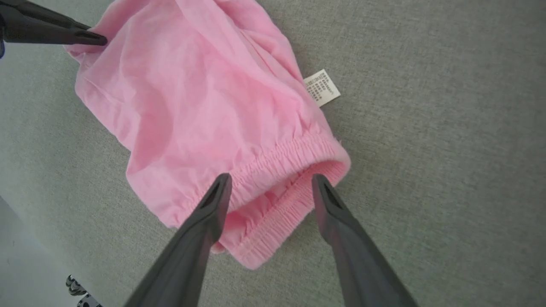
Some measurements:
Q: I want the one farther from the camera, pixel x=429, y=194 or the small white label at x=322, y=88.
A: The small white label at x=322, y=88.
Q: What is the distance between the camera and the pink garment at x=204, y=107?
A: 0.169 m.
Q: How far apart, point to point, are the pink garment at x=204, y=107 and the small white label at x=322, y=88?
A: 0.094 m.
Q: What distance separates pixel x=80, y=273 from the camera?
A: 0.231 m.
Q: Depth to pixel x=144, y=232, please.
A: 0.193 m.
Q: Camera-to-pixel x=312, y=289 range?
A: 0.148 m.
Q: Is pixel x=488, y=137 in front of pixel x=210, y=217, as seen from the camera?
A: No.
